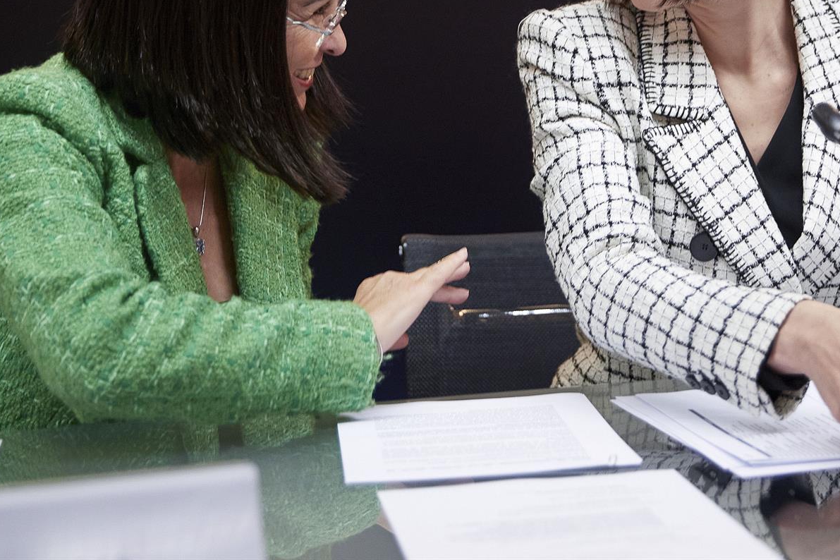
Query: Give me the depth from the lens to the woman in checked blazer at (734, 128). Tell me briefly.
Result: 167cm or so.
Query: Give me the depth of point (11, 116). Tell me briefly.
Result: 150cm or so.
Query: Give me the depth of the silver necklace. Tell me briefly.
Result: 169cm or so.
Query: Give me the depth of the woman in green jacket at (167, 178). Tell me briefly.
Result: 158cm or so.
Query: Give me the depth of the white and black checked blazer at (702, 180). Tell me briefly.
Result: 164cm or so.
